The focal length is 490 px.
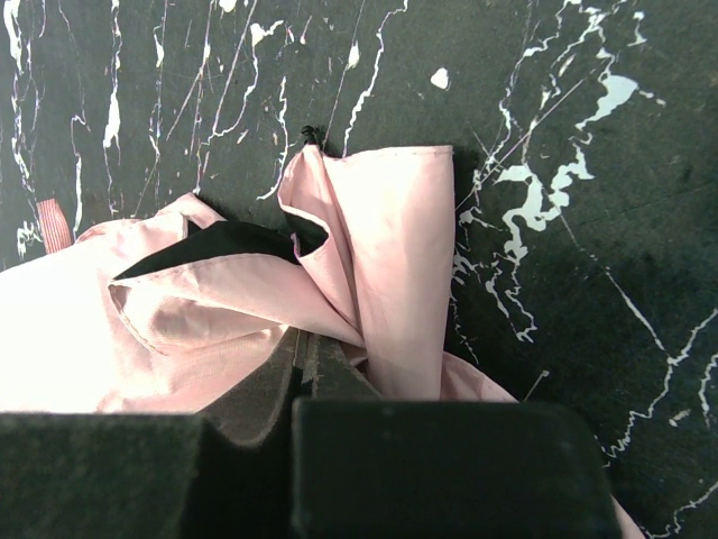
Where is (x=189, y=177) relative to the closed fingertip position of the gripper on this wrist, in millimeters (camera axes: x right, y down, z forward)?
(-51, -55, 38)

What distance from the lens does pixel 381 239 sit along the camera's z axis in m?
0.11

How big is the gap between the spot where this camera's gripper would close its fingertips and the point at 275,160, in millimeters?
55

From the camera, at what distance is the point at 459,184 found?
0.12 m

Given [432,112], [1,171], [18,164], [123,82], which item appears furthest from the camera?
[1,171]

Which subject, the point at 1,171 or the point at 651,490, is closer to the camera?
the point at 651,490

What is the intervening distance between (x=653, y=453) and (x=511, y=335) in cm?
3.6

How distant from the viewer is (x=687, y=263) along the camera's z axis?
90mm

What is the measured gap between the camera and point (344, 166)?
12.8cm

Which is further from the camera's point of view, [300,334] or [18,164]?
[18,164]

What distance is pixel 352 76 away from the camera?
0.418 feet

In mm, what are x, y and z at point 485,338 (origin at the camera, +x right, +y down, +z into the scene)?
(30, 17, 119)

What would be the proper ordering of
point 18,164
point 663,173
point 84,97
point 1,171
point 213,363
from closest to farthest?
point 663,173
point 213,363
point 84,97
point 18,164
point 1,171

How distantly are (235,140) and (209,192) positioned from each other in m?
0.03

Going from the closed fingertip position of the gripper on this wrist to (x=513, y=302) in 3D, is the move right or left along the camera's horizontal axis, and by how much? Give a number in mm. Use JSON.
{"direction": "right", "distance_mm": 50}

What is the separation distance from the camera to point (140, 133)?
202 mm

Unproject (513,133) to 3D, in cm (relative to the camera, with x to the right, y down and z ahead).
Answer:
(3.2, -2.9, 10.4)

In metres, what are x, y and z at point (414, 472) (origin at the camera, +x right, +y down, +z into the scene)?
(0.003, 0.013, 0.031)

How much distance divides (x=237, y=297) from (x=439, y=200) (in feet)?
0.18

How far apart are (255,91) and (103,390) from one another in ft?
0.33

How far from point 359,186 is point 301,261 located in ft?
0.09

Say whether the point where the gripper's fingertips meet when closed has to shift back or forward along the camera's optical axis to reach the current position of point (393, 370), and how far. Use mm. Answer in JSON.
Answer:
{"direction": "back", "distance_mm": 32}

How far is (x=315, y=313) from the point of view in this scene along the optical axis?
123 millimetres

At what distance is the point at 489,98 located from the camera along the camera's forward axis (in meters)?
0.11

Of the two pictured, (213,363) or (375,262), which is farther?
(213,363)

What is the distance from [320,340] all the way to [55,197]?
242 millimetres

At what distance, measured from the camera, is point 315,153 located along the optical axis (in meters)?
0.14
